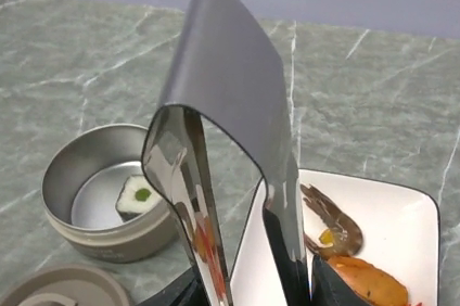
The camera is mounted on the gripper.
If we want the gripper closer to the lid, do we nudge it right or left? Return JSON.
Answer:
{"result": "left"}
In comparison with the lid, is the white plate at column 395, row 217 positioned left or right in the photo? Return JSON.
Answer:
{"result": "right"}
The direction from the lid to the white plate at column 395, row 217 in the image: down or up? Return JSON.
Answer:
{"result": "up"}
